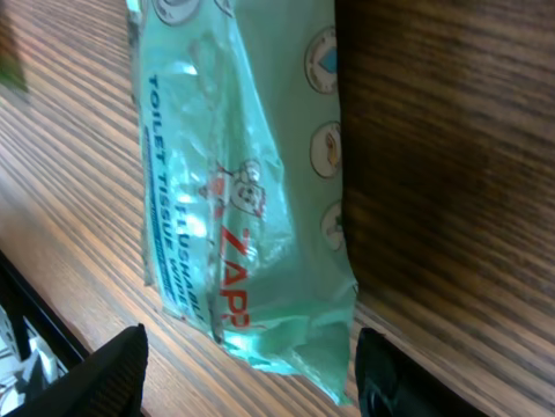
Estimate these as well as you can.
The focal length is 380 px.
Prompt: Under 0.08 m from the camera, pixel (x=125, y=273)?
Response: No

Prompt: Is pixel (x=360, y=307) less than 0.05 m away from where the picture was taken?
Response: No

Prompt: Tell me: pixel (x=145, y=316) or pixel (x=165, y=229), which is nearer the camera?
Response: pixel (x=165, y=229)

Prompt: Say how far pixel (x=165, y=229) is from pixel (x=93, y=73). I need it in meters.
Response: 0.098

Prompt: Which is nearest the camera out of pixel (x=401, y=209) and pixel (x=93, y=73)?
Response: pixel (x=401, y=209)

